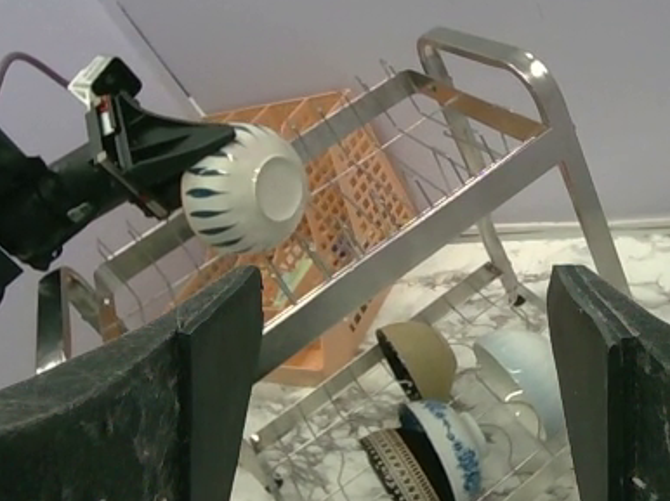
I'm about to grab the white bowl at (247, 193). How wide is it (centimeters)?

10.0

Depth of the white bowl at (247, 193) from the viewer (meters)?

0.523

